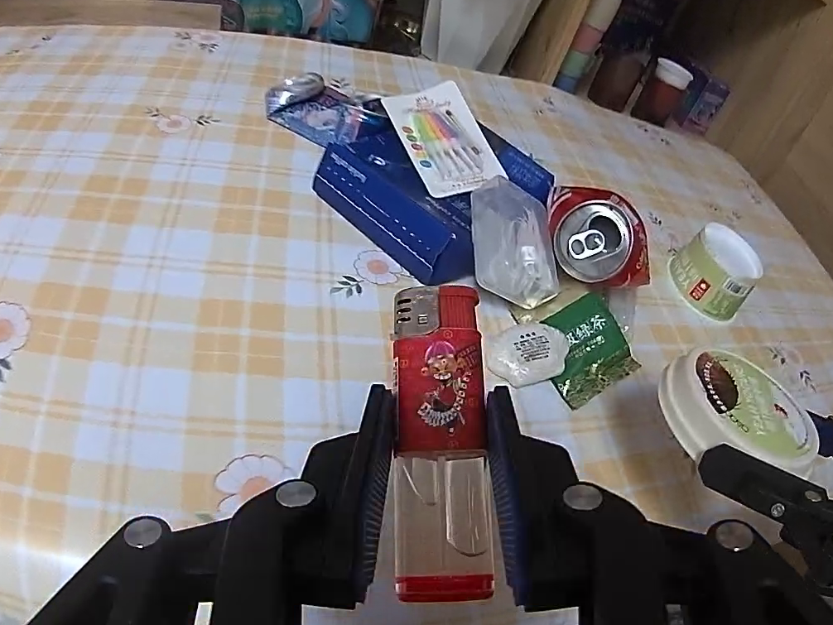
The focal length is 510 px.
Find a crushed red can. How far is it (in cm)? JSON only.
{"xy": [598, 235], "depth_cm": 32.1}
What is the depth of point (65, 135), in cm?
32.1
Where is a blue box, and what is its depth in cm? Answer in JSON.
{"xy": [368, 179], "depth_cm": 32.7}
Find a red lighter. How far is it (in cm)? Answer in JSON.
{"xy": [441, 489], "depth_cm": 11.6}
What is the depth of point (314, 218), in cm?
34.1
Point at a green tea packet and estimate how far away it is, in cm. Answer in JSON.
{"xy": [598, 362], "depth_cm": 30.0}
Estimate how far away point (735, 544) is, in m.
0.060
